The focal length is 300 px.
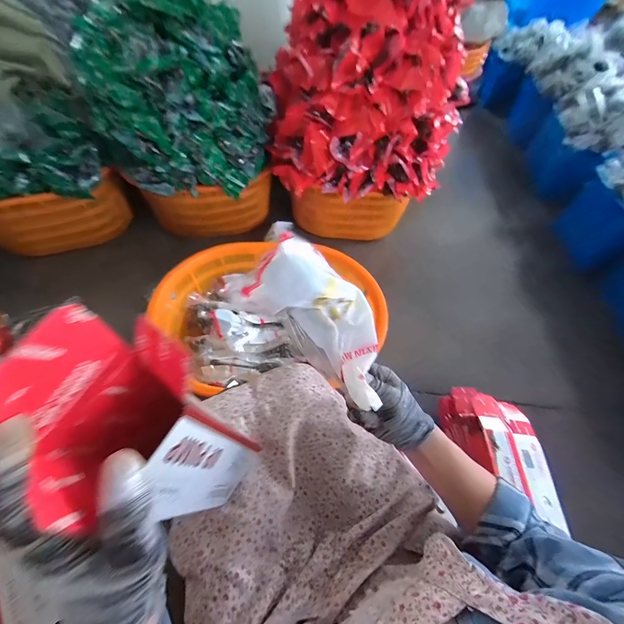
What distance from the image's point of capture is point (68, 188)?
93.1 cm

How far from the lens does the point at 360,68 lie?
0.789 metres

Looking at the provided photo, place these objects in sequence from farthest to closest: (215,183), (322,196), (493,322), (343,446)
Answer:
1. (493,322)
2. (322,196)
3. (215,183)
4. (343,446)

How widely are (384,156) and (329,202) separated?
10.18 inches

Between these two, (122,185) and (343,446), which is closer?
(343,446)

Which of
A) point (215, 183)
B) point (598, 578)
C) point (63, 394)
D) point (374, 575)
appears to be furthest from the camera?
point (215, 183)

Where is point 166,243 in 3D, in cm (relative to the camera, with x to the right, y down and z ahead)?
(-67.7, -32.1, 137.5)

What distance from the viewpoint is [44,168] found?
85.4cm

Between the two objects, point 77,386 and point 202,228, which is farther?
point 202,228

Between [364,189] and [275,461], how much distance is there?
928mm

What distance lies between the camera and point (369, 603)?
0.262 meters

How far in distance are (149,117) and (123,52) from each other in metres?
0.142

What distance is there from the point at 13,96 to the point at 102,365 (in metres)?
1.281

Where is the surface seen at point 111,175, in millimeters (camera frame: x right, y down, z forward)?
(-797, -541, 1174)

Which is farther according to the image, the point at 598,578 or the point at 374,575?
the point at 374,575

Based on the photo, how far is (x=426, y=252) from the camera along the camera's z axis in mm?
1835

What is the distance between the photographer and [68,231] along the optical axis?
1153 millimetres

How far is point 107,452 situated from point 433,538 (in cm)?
30.6

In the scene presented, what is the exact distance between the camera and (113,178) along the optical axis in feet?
3.867

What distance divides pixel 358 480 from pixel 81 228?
4.465 feet

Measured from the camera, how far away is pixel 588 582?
23.2 centimetres

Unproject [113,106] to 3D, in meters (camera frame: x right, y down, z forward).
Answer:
(-0.552, -0.572, 0.821)

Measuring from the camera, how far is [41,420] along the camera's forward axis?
0.557 ft
